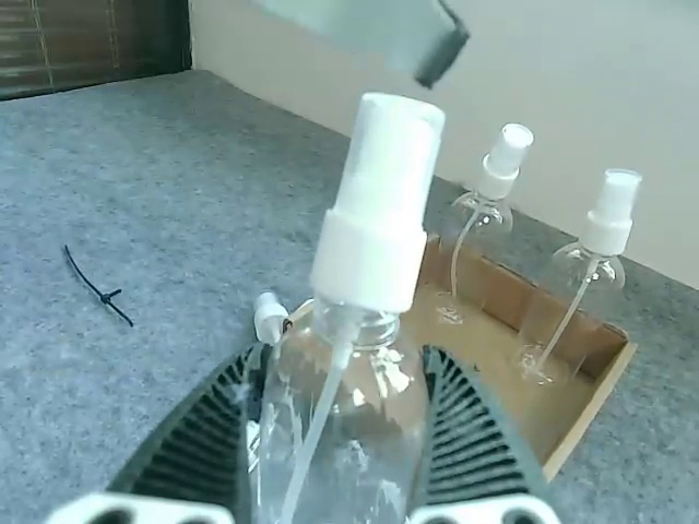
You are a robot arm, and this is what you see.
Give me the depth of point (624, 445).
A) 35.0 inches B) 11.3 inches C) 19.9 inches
B
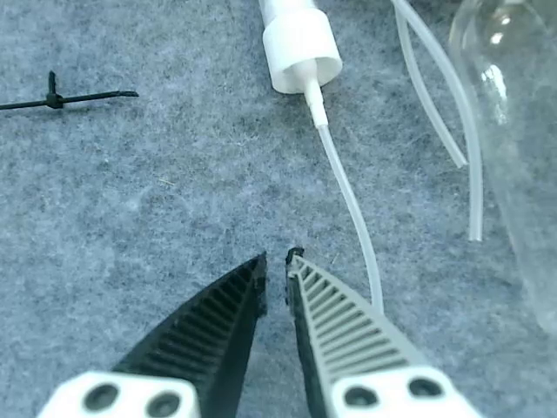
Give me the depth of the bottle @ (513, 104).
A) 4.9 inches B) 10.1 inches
A
